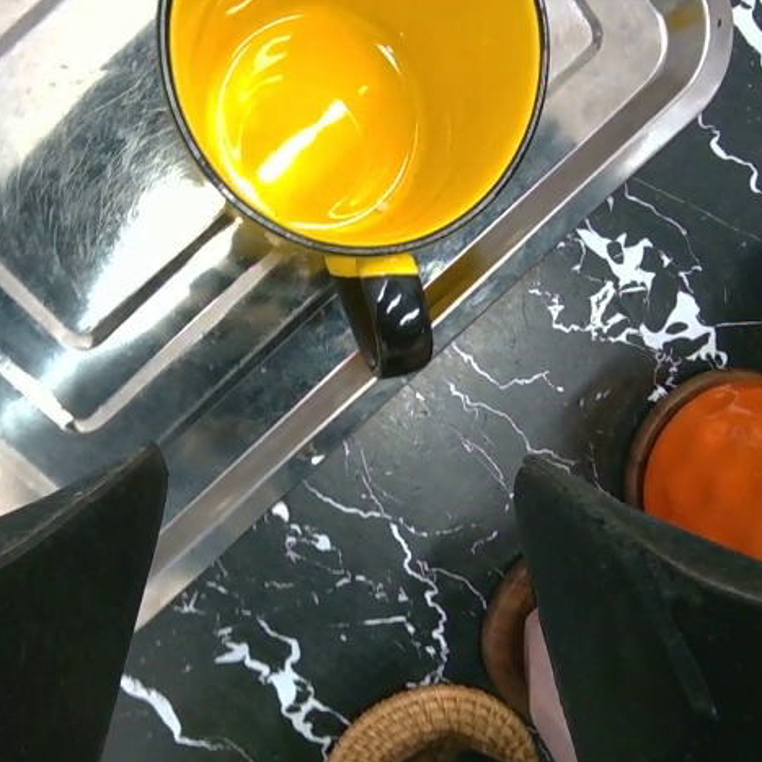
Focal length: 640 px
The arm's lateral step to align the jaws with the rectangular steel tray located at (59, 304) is 9.7 centimeters to the left.
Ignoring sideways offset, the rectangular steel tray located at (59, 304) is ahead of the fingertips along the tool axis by 8.2 centimeters.
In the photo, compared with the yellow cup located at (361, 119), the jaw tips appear lower.
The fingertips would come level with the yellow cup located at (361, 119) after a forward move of 13.1 centimeters.
